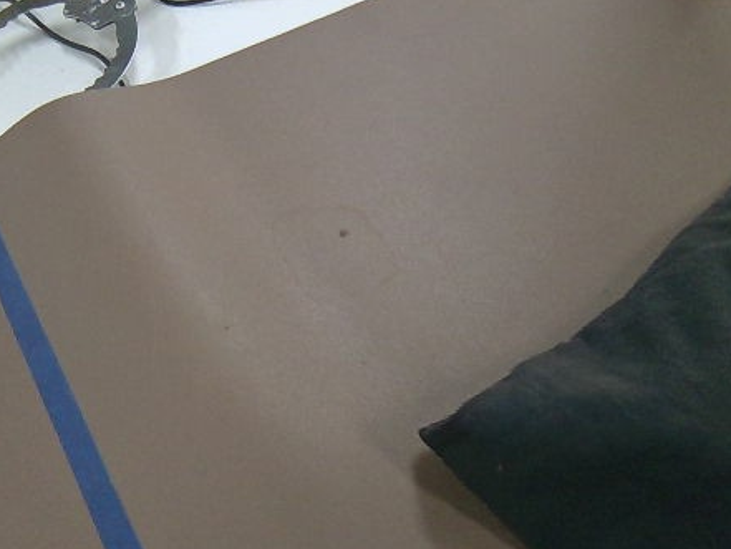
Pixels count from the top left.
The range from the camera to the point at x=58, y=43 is 20.6 inches.
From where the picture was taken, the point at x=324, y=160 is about 12.7 inches away.
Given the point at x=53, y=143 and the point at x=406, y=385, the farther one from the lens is the point at x=53, y=143.
